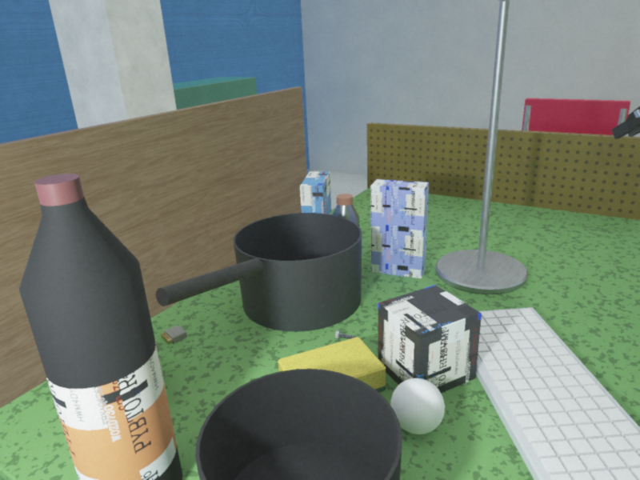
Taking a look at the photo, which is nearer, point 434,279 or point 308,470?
point 308,470

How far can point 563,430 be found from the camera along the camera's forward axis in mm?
502

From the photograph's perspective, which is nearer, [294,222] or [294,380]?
[294,380]

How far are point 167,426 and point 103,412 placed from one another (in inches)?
2.89

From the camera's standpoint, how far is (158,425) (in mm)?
433

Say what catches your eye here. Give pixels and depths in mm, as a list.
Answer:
- pot (289, 282): 689 mm
- ball (418, 406): 502 mm
- plug (174, 334): 709 mm
- bottle (97, 342): 371 mm

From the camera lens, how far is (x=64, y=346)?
36.7 cm

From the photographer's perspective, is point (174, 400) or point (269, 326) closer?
point (174, 400)

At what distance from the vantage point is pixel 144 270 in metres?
1.038

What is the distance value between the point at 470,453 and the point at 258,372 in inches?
10.79

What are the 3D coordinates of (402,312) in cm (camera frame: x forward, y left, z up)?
(58.0, -9.7, -8.5)

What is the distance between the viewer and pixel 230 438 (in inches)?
18.34

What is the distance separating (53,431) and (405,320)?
16.46 inches

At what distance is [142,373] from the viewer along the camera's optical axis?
406mm

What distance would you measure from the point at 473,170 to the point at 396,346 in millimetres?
753

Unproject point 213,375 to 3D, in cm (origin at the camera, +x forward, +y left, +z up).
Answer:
(63.7, 13.8, -17.5)

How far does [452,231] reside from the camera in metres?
1.051

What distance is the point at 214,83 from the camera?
255.4 centimetres
